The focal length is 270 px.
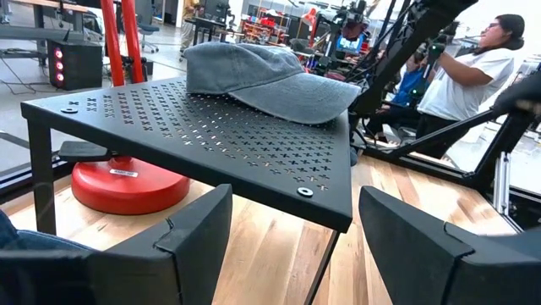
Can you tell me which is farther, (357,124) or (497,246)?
(357,124)

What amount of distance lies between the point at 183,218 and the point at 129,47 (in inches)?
12.13

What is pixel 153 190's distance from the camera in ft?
1.191

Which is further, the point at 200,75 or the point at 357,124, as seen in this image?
the point at 357,124

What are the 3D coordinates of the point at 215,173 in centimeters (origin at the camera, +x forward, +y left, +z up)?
(16.3, 3.4, -1.1)

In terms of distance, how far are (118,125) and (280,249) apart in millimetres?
250

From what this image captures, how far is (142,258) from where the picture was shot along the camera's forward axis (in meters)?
0.045

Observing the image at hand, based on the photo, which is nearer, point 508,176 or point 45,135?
point 45,135

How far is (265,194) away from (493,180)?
2.678 feet

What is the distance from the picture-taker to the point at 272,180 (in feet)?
0.532

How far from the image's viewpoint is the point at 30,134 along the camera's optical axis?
186mm

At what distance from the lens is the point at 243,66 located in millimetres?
303

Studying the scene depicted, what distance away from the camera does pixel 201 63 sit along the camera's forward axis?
11.57 inches

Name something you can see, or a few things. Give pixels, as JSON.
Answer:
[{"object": "person", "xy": [473, 76]}]

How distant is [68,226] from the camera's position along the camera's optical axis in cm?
32.0

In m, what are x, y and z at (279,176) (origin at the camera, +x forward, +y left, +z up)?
(0.168, -0.004, -0.013)

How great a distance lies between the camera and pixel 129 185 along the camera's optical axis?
0.360 metres

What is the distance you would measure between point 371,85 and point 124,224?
1.876ft
